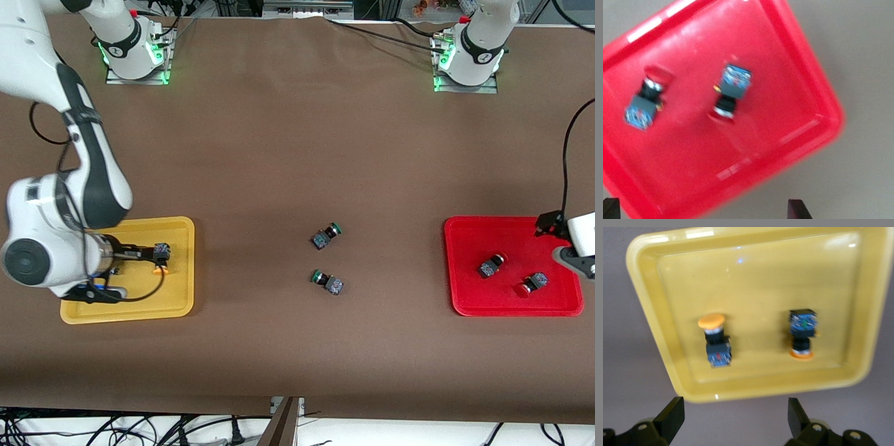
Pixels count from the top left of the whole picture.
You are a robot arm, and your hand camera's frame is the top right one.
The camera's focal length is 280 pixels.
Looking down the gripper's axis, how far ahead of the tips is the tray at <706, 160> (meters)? 0.246
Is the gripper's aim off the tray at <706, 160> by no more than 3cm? nope
